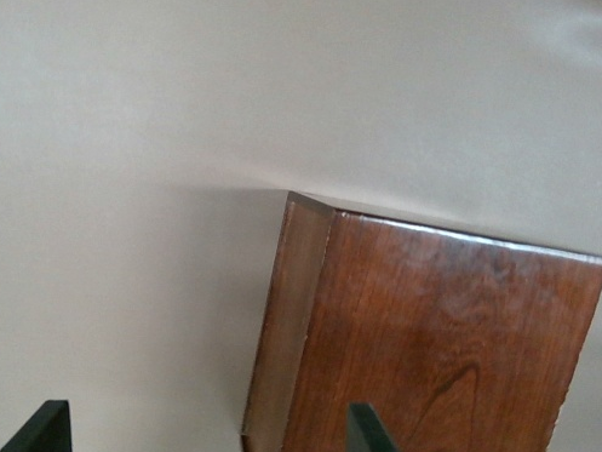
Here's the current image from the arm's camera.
How far must I push the gripper forward so the fingertips line up with the block? Use a full sentence.
Answer:
The block lies ahead of the gripper tips, along the gripper axis, by 24.7cm.
how much do we shift the wrist sideways to center the fingers on the block
Use a full sentence.
Answer:
The lateral shift required before the jaws line up with the block is 19.7cm to the right.
